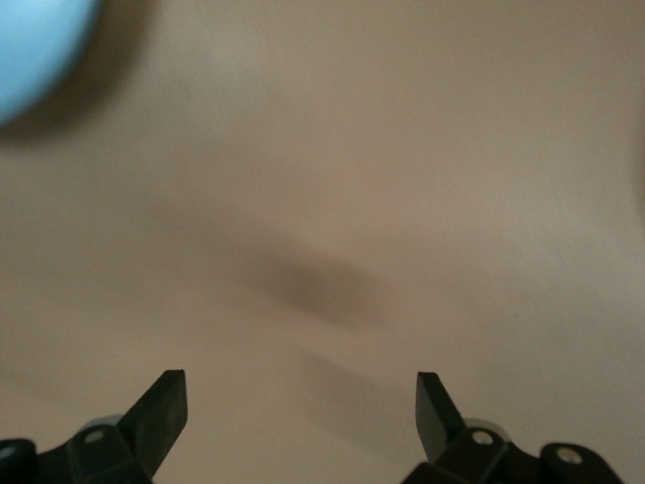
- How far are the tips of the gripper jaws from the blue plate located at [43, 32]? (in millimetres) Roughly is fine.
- approx 215mm
